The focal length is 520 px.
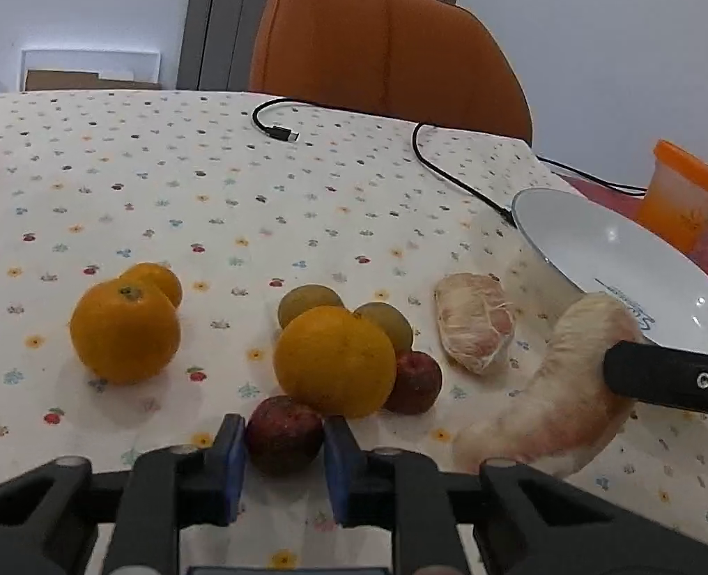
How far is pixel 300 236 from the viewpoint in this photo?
0.919 feet

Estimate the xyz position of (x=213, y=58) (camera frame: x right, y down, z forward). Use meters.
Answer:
(-0.415, -0.714, 1.453)

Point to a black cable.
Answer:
(439, 167)

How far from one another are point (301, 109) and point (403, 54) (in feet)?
0.90

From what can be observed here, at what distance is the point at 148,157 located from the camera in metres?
0.32

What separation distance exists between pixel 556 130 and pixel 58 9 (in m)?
1.44

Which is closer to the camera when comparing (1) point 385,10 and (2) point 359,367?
(2) point 359,367

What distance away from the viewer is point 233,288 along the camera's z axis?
22.8cm

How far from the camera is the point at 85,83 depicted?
1315mm

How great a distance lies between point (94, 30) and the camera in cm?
128.3

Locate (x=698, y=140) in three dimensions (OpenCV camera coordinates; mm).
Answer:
(684, -288, 825)

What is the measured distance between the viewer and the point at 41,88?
127.5cm

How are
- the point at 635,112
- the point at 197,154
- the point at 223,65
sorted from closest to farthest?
1. the point at 197,154
2. the point at 635,112
3. the point at 223,65

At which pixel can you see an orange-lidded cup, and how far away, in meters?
(686, 195), 0.434 meters

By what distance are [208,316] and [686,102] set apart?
1045 mm

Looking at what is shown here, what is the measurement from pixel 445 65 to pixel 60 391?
68.9cm

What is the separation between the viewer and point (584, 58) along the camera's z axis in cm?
109.3

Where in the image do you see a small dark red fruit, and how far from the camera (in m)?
(283,431), 0.149 m

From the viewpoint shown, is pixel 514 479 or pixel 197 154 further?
pixel 197 154

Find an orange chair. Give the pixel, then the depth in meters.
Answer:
[383, 49], 0.652 meters

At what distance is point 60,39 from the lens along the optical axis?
1.26m
